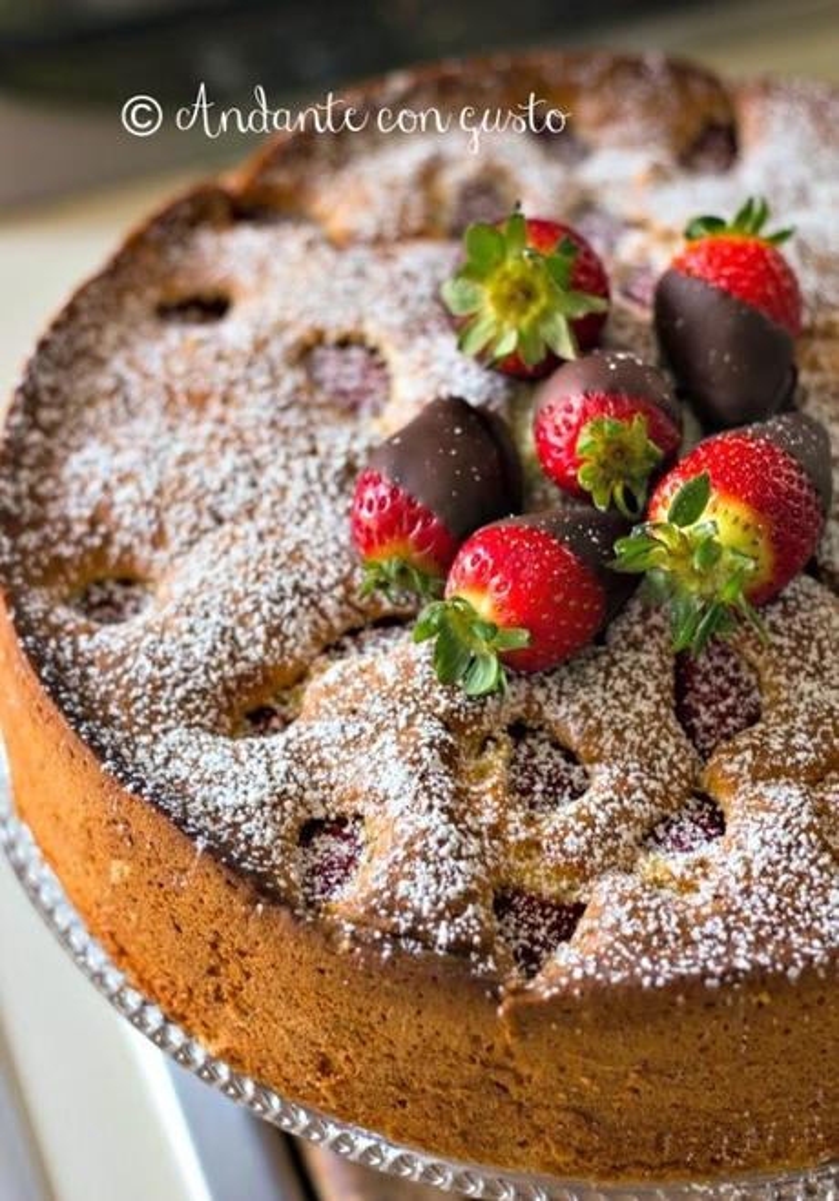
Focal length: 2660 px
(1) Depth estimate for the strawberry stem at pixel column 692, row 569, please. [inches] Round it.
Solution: 17
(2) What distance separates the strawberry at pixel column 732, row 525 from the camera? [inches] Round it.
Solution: 17
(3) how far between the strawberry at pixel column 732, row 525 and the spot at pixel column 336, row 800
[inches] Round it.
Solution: 3
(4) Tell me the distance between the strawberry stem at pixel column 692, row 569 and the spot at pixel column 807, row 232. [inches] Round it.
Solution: 5
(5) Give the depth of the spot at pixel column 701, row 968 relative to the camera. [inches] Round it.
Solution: 16
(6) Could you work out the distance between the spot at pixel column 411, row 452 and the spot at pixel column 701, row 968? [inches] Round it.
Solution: 4
